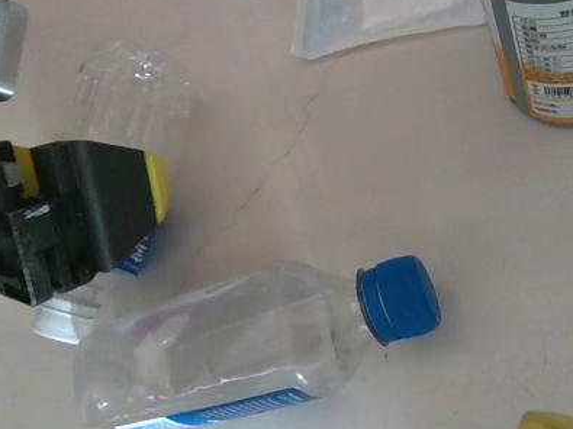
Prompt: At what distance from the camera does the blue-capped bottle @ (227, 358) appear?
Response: About 22.5 cm

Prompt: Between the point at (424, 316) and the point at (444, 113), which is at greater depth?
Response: The point at (444, 113)

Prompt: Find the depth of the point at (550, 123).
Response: About 25.0 cm

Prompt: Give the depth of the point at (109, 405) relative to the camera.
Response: About 24.0 cm

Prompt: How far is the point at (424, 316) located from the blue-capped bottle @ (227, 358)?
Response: About 7.7 cm

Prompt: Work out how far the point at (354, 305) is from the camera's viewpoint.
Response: About 22.0 cm

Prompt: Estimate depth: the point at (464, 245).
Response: About 24.8 cm

